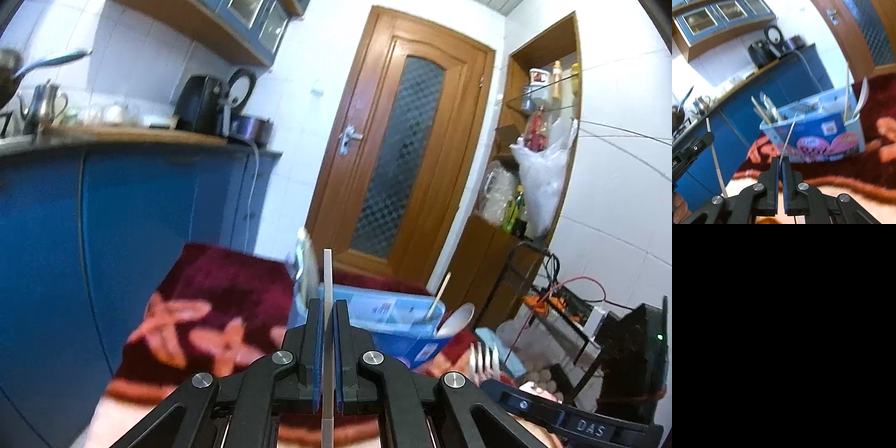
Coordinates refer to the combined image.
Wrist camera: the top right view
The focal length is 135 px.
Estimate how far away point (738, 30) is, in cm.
106.8
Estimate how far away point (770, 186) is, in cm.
8.5
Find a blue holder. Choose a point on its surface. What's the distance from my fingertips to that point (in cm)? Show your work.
Where the fingertips would meet: pixel (780, 163), depth ≈ 12.9 cm
Blue holder: pixel (831, 127), depth ≈ 19.0 cm
Forward = object depth - fingertip depth = 19.0 - 12.9 = 6.1 cm
Right of the fingertips ≈ 7.7 cm
Down from the fingertips ≈ -3.4 cm
Distance = √(forward² + right² + down²) = √(6.1² + 7.7² + (-3.4)²) = 10.4 cm
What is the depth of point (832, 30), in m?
1.01
